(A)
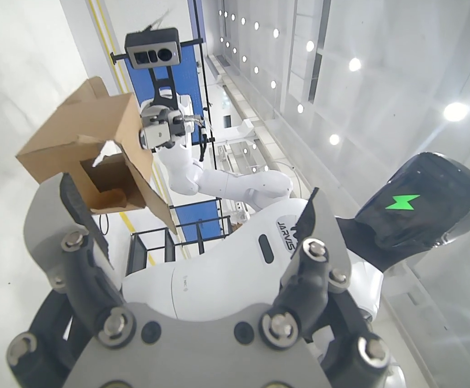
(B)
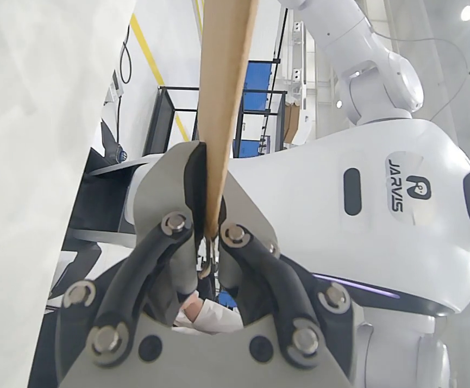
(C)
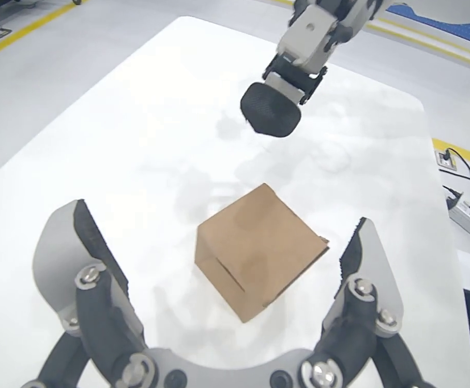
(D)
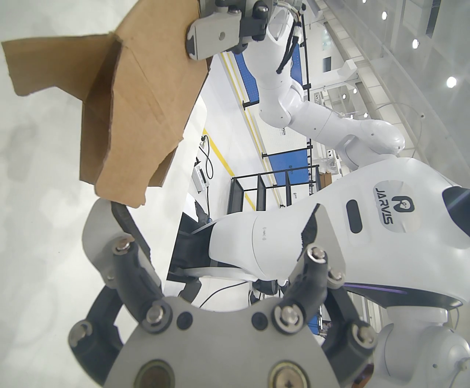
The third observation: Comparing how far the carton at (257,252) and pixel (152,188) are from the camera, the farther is pixel (152,188).
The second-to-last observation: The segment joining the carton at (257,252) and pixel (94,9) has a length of two hundred fifty-five centimetres.
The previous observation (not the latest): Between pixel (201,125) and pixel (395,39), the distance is two hundred eighty-six centimetres.
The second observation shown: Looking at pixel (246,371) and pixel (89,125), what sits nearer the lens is pixel (246,371).
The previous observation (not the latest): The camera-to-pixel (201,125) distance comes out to thirty-nine centimetres.
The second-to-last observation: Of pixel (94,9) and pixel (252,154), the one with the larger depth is pixel (94,9).
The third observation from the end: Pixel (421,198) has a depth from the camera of thirty-five centimetres.
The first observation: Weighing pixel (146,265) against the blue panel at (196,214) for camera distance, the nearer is pixel (146,265).
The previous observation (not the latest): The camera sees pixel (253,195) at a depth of twenty-two centimetres.
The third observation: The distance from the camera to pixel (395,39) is two hundred thirty-four centimetres.
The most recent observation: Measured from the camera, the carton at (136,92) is eight centimetres away.
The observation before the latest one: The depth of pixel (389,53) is two hundred thirteen centimetres.
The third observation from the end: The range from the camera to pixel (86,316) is seven centimetres.
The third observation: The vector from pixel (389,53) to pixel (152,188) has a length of two hundred sixty-two centimetres.
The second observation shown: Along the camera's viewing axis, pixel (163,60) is two hundred twelve centimetres out.
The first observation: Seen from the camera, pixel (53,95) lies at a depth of thirty-nine centimetres.
